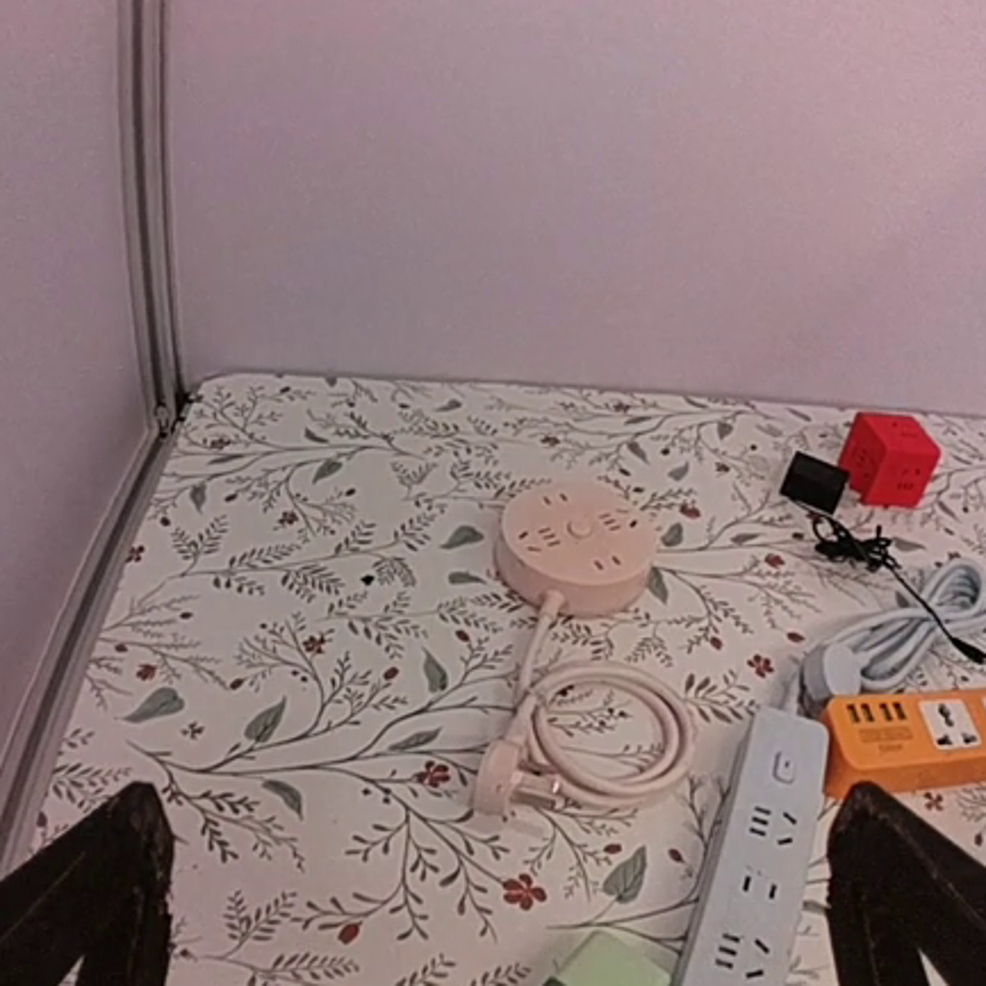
sideways offset of the white power strip at (745, 921) from fingertips: Right by 10 cm
TCP lateral offset to the orange power strip at (968, 736): Right by 26 cm
